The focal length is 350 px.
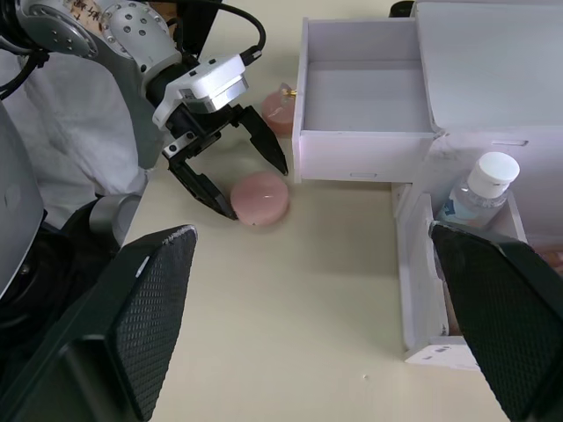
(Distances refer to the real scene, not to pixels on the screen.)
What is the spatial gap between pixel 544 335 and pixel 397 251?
240 millimetres

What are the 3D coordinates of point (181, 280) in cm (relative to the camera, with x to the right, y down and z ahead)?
(-2.5, 1.9, 8.8)

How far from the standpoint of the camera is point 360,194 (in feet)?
1.089

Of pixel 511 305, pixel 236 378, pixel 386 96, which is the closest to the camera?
pixel 511 305

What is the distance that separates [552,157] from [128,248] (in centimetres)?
25.2

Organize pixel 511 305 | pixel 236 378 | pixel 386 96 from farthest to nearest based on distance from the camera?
pixel 386 96, pixel 236 378, pixel 511 305

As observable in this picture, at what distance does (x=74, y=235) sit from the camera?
40.5 centimetres

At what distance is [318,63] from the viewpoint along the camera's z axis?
1.057ft

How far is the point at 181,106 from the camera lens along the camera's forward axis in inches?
11.07

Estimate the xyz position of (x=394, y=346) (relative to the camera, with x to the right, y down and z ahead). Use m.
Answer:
(0.085, 0.105, 0.256)

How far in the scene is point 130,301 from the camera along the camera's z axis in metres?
0.061

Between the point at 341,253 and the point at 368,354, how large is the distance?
0.083 metres

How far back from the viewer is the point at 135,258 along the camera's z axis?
0.234 feet

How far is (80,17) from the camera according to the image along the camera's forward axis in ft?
0.902

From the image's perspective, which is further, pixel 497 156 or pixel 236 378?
pixel 236 378

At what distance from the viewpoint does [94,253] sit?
0.403 meters

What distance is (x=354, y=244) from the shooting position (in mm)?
303

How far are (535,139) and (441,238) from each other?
15.8cm

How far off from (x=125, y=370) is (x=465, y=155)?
0.227 m

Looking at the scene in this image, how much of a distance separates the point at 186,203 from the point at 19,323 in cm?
17.4

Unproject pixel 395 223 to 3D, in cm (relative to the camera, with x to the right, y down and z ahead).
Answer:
(10.4, 1.6, 31.2)

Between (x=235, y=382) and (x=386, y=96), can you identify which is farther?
(x=386, y=96)

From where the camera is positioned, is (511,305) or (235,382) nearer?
(511,305)
